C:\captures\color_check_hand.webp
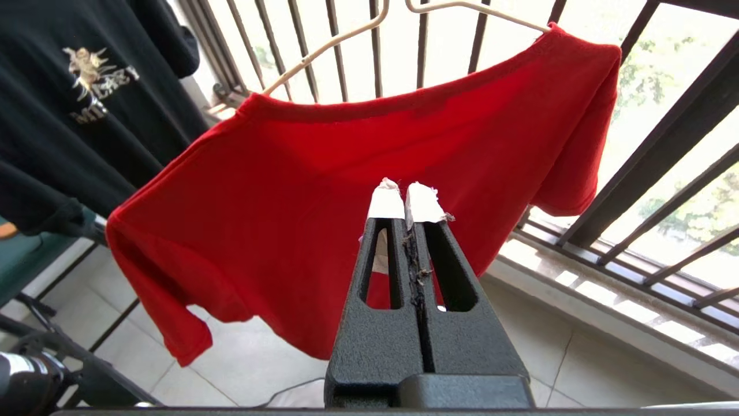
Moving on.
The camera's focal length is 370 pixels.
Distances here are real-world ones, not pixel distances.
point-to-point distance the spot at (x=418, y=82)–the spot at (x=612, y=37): 18 in
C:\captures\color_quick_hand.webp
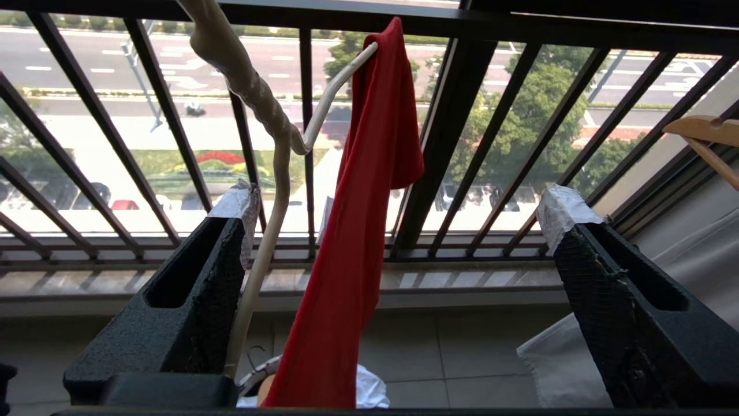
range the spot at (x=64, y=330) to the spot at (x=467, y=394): 54 in
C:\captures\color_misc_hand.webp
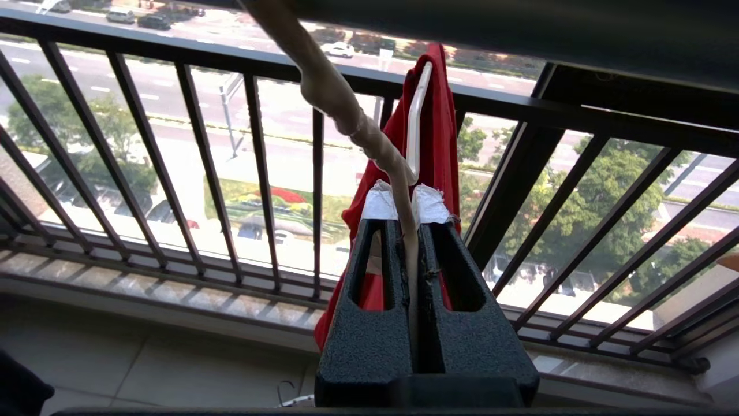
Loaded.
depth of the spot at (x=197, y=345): 53 in
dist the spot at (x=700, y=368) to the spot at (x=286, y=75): 60 in
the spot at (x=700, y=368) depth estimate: 46 in
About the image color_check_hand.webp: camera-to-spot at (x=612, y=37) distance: 25 in
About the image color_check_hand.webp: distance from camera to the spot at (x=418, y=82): 38 in
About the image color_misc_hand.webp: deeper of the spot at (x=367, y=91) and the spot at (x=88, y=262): The spot at (x=88, y=262)
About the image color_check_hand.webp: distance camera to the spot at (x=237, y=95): 64 in
